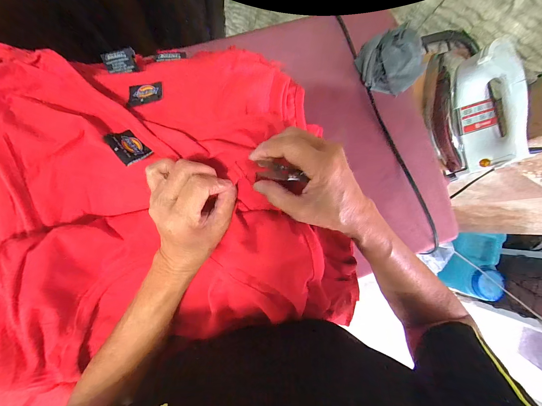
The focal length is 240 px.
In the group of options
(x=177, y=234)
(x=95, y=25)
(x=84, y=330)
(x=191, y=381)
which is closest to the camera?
(x=177, y=234)

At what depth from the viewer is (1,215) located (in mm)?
251

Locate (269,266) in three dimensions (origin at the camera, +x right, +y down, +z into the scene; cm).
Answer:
(-0.1, 6.4, 23.7)

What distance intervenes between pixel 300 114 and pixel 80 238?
1.043 ft

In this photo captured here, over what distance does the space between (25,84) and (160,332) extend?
1.001 feet

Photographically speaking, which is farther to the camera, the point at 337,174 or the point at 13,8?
the point at 13,8

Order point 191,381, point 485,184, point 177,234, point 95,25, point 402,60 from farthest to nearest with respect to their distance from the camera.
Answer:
point 485,184, point 95,25, point 402,60, point 191,381, point 177,234

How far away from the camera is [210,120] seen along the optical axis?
0.275 metres

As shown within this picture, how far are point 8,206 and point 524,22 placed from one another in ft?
2.674

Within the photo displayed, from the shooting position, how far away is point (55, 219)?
27.2cm

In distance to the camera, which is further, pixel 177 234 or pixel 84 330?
pixel 84 330

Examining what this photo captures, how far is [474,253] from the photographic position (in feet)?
3.189

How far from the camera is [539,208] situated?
602mm

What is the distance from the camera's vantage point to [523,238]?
42.00 inches

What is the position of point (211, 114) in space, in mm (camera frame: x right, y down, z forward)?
(-69, -104, 278)

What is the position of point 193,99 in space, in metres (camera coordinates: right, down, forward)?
(-0.092, -0.123, 0.281)

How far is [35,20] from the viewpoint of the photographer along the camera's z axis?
34.4cm

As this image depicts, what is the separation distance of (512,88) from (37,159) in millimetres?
649

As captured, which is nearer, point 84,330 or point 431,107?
point 84,330

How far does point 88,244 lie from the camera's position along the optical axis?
0.263 meters

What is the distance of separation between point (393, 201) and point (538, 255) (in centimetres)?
110.3

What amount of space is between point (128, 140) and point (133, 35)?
39.5 cm

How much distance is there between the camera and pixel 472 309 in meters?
2.143
